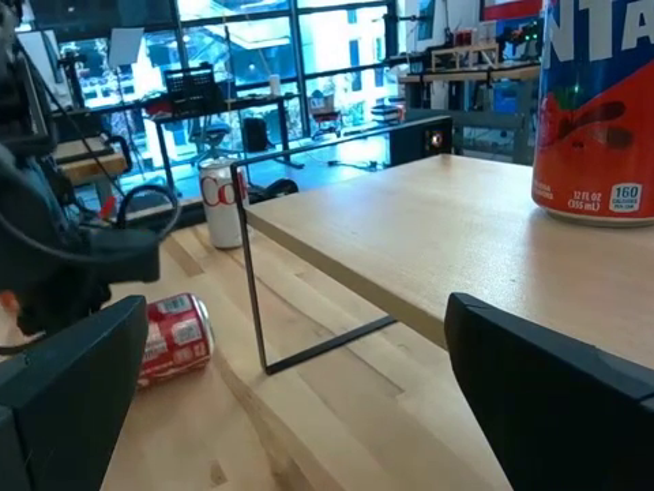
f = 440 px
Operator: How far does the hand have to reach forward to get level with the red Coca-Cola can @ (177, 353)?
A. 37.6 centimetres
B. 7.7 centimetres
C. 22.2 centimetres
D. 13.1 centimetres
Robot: C
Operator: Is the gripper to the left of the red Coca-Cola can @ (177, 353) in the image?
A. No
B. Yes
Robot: A
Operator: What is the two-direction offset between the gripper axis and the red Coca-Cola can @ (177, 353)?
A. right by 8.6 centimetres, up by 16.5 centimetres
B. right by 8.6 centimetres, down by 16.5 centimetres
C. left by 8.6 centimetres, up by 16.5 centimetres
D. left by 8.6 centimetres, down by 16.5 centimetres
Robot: D
